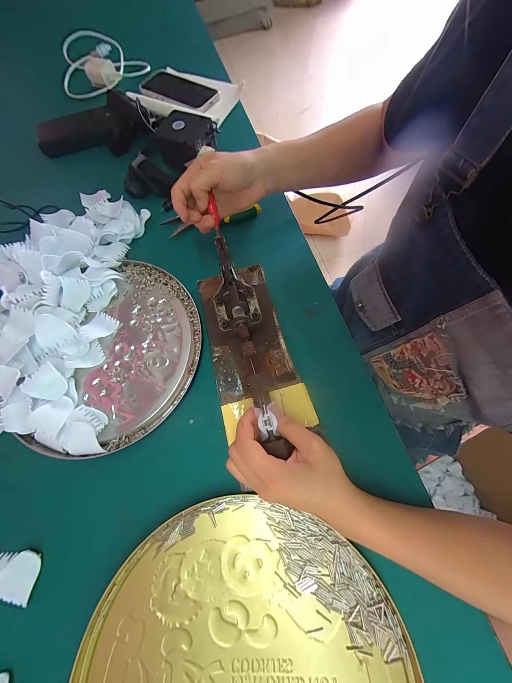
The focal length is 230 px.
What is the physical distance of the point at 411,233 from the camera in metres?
0.245

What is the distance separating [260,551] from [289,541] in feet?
0.106

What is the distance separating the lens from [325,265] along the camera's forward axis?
1229mm

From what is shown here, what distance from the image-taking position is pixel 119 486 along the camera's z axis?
0.271m

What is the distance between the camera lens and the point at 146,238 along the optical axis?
1.254 feet

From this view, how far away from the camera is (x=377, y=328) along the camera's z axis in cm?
33.0

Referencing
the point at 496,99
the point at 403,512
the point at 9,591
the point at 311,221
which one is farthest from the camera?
the point at 311,221

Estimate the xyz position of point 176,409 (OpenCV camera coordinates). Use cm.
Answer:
(-10.0, 8.5, 29.5)

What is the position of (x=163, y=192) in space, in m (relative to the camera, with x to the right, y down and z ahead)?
(-0.159, -0.257, 0.403)

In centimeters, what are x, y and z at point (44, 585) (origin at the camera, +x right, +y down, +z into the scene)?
(-22.0, 25.3, 24.2)

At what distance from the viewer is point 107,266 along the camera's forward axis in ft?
1.123

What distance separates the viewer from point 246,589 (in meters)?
0.230

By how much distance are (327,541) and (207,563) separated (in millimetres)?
126

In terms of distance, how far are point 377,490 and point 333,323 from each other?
0.646 feet

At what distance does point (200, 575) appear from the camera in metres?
0.236

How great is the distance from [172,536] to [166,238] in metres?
0.397

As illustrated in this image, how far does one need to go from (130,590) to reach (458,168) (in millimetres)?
486

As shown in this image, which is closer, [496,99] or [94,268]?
[496,99]

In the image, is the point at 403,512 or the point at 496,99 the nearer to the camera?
the point at 496,99

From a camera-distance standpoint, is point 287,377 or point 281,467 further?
point 287,377

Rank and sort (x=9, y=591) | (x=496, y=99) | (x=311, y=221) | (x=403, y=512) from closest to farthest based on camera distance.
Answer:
(x=496, y=99) → (x=403, y=512) → (x=9, y=591) → (x=311, y=221)

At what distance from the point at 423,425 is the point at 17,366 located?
58.0cm

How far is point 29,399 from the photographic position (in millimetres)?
276
